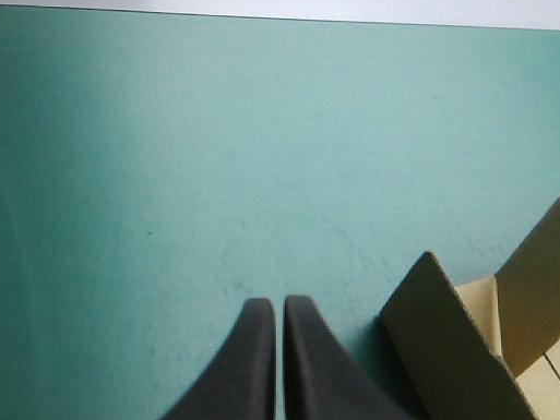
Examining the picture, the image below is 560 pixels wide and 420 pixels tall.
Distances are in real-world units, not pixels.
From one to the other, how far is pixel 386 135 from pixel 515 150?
13.0cm

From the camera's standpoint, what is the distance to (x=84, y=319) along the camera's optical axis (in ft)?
1.122

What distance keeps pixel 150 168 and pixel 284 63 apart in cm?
18.8

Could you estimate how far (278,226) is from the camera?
41.2 cm

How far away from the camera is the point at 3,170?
1.288 ft

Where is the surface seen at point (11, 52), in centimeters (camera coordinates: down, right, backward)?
(-13.5, -23.0, -46.2)

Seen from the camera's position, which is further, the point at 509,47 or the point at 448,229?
the point at 509,47

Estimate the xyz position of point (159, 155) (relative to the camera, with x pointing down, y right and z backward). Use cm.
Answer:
(-4.4, -9.6, -42.9)

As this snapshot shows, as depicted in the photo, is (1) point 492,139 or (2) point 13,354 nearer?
(2) point 13,354

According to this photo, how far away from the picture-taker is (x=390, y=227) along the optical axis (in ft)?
1.424

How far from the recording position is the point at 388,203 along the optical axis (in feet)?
1.473

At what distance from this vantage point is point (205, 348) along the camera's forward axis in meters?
0.346

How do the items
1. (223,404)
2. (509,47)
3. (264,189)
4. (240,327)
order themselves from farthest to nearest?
(509,47) → (264,189) → (240,327) → (223,404)

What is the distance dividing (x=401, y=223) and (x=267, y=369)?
36.2cm

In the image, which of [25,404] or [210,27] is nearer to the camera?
[25,404]

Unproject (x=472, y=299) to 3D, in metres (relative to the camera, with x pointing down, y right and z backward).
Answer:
(0.056, 0.119, -0.340)

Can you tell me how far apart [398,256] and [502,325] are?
101 mm

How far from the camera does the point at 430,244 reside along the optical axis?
1.418 ft

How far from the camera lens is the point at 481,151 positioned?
0.510m

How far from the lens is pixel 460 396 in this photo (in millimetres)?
313

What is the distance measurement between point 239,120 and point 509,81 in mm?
312

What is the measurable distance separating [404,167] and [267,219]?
142 millimetres

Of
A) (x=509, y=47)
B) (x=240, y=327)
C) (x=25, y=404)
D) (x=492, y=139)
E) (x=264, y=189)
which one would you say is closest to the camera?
(x=240, y=327)
